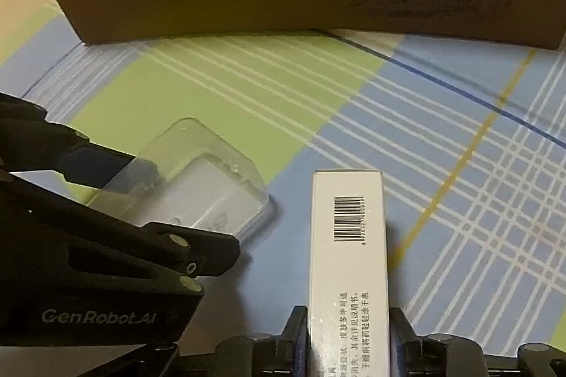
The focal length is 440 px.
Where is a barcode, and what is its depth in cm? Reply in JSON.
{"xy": [349, 207], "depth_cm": 14.1}
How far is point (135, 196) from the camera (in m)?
0.190
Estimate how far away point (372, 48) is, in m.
0.252
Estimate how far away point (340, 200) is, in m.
0.142
